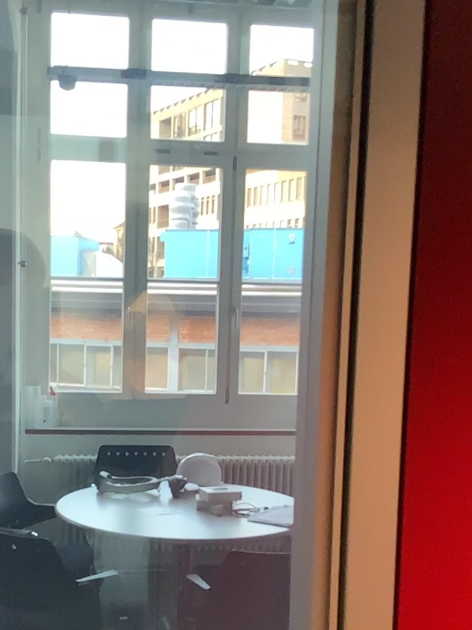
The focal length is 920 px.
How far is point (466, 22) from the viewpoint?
90 cm

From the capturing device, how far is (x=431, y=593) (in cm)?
91

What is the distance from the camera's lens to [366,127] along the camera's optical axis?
88 centimetres

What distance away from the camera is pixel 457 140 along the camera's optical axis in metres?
0.91

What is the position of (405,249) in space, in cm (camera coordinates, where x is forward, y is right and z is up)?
(90, 16, 6)

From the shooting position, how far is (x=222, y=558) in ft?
10.4

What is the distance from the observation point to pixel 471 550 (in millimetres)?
917

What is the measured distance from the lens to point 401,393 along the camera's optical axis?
0.90 metres

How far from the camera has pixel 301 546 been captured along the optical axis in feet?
2.99

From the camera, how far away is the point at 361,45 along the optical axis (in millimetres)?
887
